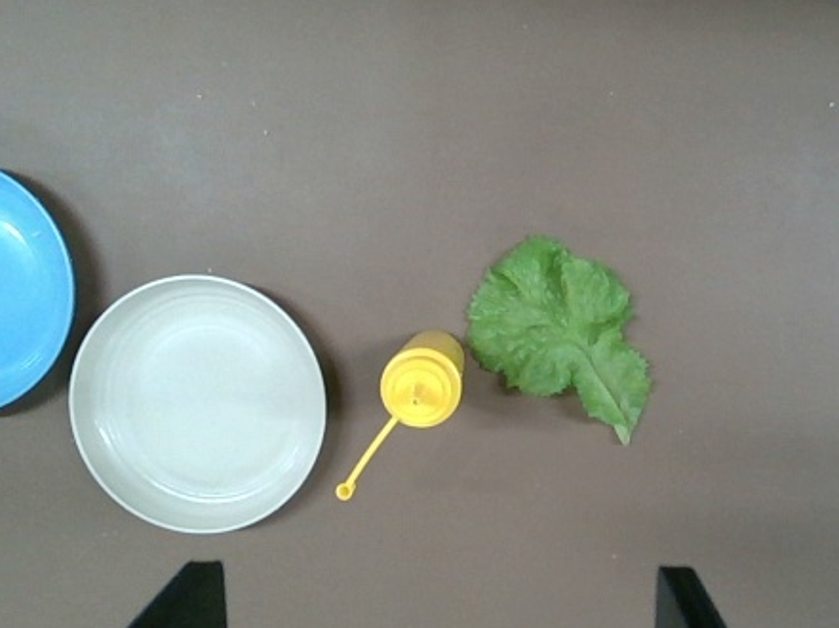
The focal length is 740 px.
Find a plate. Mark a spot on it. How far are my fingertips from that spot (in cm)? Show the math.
Where the fingertips would meet: pixel (447, 583), depth ≈ 16.4 cm
Plate: pixel (196, 392), depth ≈ 57.4 cm
Forward = object depth - fingertip depth = 57.4 - 16.4 = 41.0 cm
Right of the fingertips ≈ -22.3 cm
Down from the fingertips ≈ 0.1 cm
Straight-line distance = √(forward² + right² + down²) = √(41.0² + (-22.3)² + 0.1²) = 46.7 cm
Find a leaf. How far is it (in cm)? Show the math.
Location: (548, 313)
Edges: (480, 286), (648, 371)
Size in pixels = √((648 - 480)² + (371 - 286)²) = 188 px
Physical size ≈ 14.4 cm
Depth = focal length · physical size / size in pixels = 740 · 14.4 / 188 = 56.7 cm
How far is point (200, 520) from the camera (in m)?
0.567
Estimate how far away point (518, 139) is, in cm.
56.2
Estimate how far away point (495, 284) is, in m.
0.564
